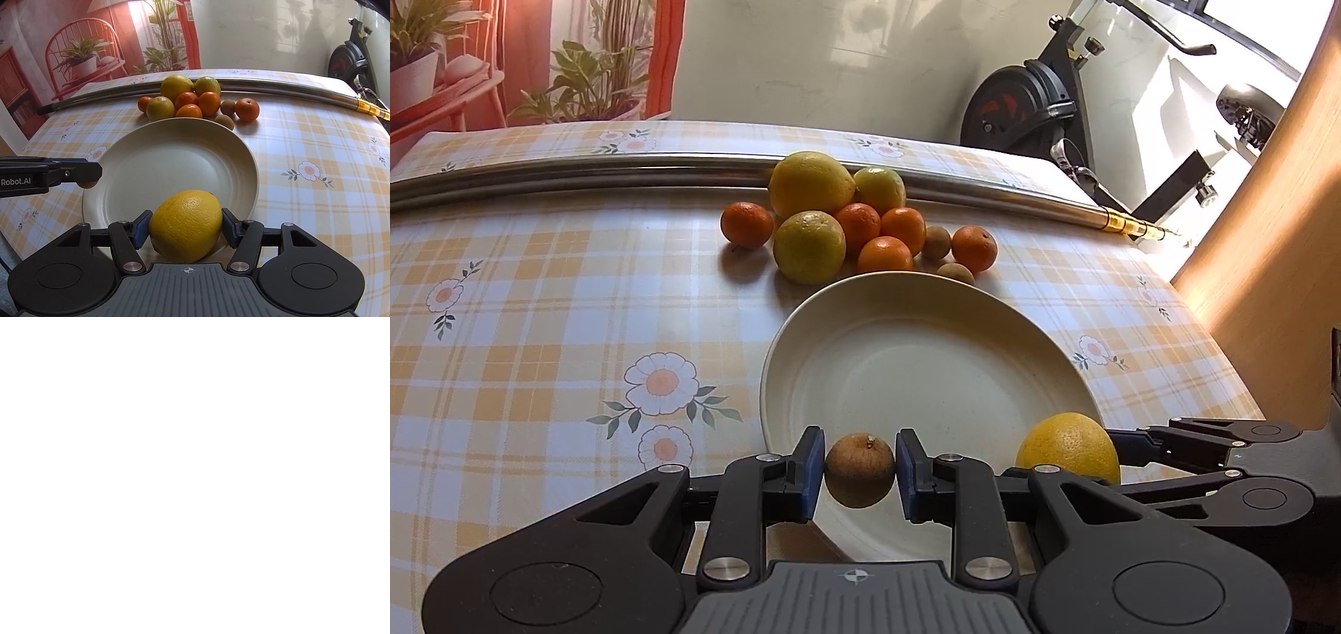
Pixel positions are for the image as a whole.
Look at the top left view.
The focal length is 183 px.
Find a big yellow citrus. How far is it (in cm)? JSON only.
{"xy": [186, 226], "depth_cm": 10.4}
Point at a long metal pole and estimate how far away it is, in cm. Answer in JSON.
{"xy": [268, 84], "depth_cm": 28.2}
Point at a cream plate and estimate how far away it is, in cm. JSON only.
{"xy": [175, 151], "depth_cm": 23.6}
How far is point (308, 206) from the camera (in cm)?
15.8
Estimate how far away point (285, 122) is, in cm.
24.3
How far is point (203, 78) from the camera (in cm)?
28.2
